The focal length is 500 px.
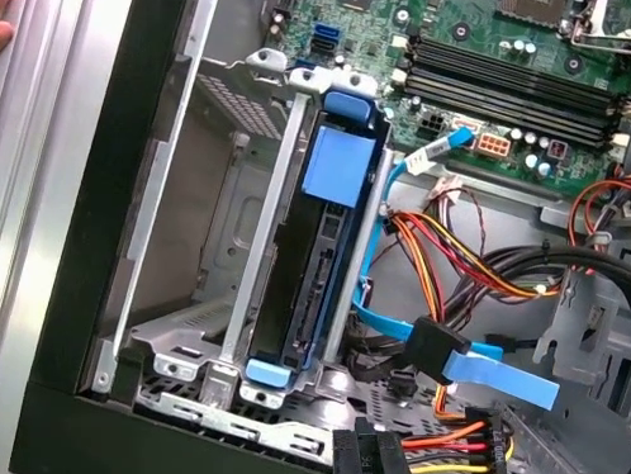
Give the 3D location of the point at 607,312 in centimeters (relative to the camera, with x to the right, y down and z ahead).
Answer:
(16.7, 4.3, 27.7)

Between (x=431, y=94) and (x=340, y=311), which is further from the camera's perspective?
(x=431, y=94)

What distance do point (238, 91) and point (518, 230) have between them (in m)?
0.210

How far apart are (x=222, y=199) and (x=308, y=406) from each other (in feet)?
0.590

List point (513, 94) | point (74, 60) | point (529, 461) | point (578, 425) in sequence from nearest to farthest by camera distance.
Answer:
point (529, 461) → point (578, 425) → point (513, 94) → point (74, 60)

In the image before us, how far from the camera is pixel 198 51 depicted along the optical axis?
187 millimetres

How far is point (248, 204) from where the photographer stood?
0.353m

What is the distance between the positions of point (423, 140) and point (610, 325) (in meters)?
0.159

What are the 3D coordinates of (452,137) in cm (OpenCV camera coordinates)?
(7.7, -5.5, 27.9)

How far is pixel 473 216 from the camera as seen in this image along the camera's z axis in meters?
0.337

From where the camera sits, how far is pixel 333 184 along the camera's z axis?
19.2 centimetres

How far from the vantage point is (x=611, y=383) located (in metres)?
0.320

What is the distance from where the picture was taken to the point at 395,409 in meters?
0.258

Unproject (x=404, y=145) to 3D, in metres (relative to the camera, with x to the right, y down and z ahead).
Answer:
(0.059, -0.060, 0.332)

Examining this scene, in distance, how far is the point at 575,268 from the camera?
11.01 inches

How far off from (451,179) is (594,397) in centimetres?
17.3

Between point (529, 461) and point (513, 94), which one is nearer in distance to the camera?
point (529, 461)

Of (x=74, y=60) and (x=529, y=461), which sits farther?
(x=74, y=60)

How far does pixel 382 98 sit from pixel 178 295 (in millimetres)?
182

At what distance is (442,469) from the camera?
0.161m

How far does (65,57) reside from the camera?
37.1cm

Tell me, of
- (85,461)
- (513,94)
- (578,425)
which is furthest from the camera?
(513,94)

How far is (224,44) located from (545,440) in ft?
0.979
